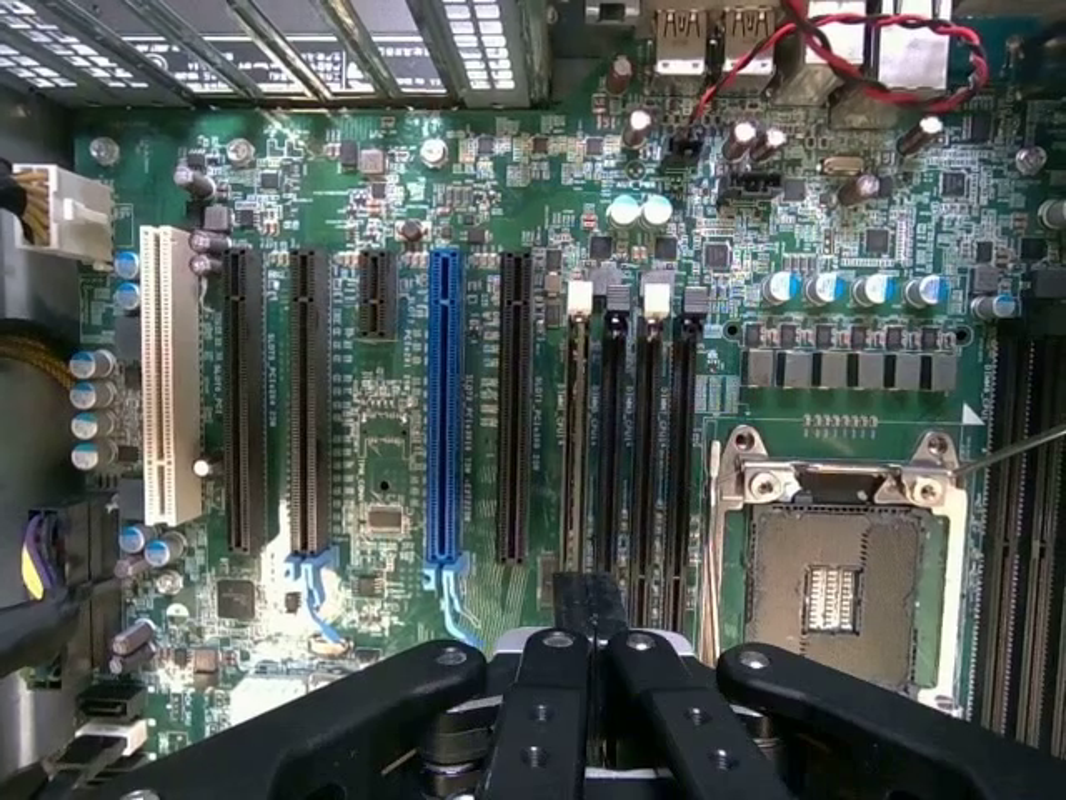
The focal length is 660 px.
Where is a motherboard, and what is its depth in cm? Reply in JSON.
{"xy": [400, 215], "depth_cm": 19.1}
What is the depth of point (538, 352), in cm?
19.2
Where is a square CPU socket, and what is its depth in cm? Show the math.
Location: (831, 584)
Edge pixels: (748, 593), (916, 598)
Apparent size = √((916 - 748)² + (598 - 593)²) = 168 px
Actual size ≈ 5.0 cm
Depth = focal length · actual size / apparent size = 660 · 5.0 / 168 = 19.6 cm
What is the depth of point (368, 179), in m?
0.191
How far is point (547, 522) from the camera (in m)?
0.196
